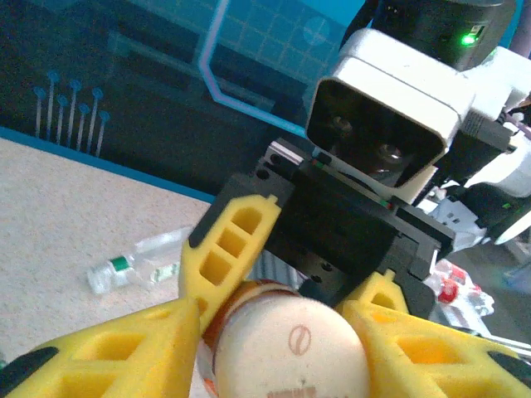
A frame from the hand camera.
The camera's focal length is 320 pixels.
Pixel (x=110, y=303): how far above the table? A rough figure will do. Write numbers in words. Zero centimetres
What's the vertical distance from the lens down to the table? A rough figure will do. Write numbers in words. Forty-three centimetres
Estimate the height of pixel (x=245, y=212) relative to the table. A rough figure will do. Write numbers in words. Thirty-five centimetres
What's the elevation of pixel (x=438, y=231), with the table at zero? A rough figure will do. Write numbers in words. Thirty-seven centimetres
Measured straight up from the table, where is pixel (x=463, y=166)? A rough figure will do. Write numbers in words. Forty centimetres
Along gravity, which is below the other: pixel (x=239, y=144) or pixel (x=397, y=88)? Pixel (x=239, y=144)
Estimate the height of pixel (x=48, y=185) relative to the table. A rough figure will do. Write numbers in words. Zero centimetres
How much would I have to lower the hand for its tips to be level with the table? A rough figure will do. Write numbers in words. Thirty-five centimetres
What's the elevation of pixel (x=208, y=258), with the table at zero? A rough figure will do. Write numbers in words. Thirty-three centimetres
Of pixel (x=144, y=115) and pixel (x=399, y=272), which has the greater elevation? Pixel (x=399, y=272)
